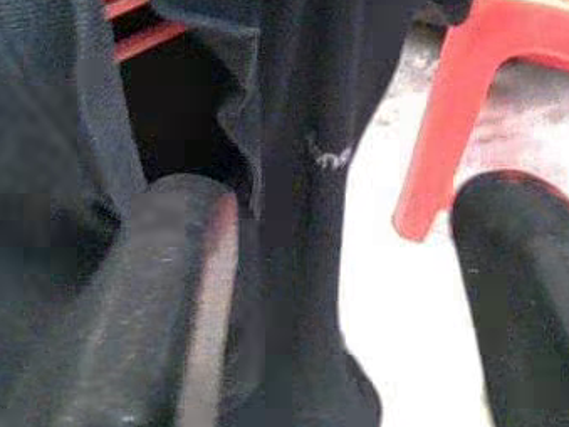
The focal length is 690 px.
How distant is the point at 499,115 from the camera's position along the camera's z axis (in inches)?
42.51

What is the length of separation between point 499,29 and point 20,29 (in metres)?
0.611

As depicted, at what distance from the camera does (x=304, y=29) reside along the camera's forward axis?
27.3cm

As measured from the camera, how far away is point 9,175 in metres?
0.194

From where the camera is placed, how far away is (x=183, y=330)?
6.5 cm

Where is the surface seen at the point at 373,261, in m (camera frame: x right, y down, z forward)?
(0.127, 0.065, 0.957)

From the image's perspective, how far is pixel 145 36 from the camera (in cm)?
21.9

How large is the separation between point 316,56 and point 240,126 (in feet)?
0.191

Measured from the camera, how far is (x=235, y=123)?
0.248 meters

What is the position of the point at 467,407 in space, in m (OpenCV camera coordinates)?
(0.226, 0.236, 0.845)

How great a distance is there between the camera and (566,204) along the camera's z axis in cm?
8.4

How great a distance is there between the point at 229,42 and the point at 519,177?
0.485 ft

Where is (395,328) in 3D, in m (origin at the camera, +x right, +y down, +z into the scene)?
(0.148, 0.149, 0.904)

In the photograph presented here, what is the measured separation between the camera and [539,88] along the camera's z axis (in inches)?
43.44

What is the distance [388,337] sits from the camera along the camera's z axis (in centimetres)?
89.7
